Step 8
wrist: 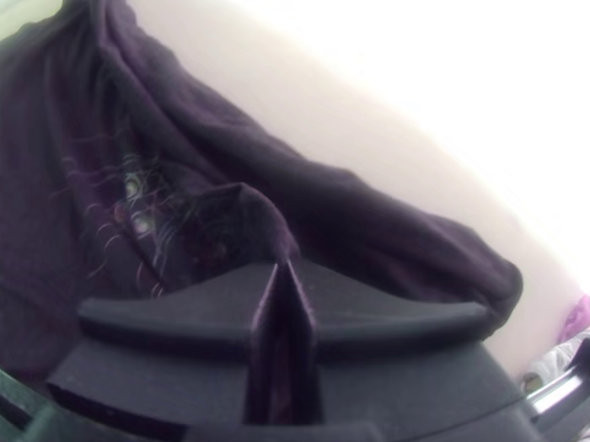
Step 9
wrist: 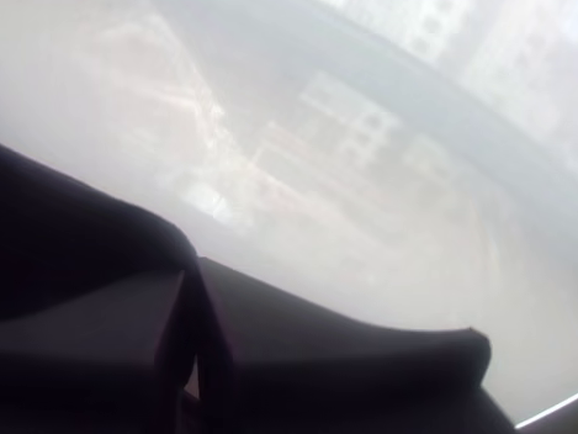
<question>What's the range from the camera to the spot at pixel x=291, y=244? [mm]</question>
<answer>617 millimeters</answer>
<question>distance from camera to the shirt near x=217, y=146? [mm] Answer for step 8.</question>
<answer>174 millimeters</answer>
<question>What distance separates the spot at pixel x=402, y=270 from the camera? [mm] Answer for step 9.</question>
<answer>588 millimeters</answer>
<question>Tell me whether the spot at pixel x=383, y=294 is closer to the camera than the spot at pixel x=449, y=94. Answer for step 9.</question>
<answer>no</answer>
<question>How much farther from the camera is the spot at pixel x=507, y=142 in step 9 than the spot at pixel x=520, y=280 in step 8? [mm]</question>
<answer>275 millimeters</answer>
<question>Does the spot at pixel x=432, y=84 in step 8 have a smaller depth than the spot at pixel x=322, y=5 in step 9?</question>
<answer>yes</answer>
